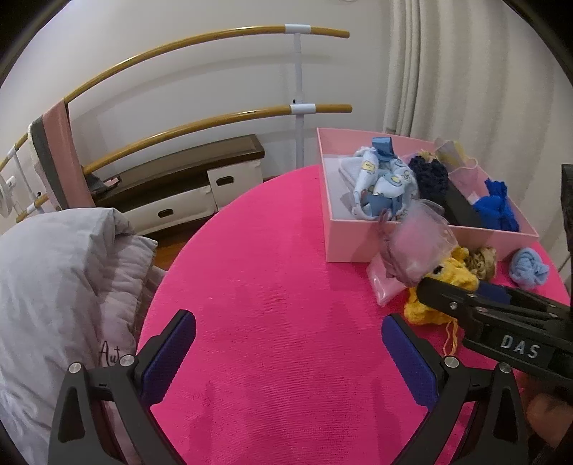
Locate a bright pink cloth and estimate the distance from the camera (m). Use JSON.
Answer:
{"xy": [279, 286], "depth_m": 0.183}

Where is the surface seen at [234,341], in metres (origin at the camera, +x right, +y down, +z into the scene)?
(-0.039, 0.069, 0.150)

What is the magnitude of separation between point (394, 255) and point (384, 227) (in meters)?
0.03

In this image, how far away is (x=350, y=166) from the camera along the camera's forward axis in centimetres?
19.4

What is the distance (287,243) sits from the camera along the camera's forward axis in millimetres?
216

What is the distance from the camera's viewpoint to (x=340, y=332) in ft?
0.50

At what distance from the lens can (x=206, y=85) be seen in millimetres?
1002

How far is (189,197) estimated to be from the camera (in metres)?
1.17

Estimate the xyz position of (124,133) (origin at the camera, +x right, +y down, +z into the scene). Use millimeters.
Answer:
(-1037, -708, 1019)

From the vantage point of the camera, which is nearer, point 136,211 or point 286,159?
point 136,211

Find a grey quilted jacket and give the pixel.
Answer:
[61,286]

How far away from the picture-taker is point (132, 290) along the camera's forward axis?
46.8 cm

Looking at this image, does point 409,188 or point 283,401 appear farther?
point 409,188

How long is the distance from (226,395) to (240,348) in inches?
1.41

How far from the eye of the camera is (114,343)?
0.35m

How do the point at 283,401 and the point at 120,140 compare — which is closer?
the point at 283,401

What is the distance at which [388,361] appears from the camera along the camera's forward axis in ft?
0.43

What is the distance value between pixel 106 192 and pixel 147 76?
0.74m

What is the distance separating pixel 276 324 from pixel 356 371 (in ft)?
0.22
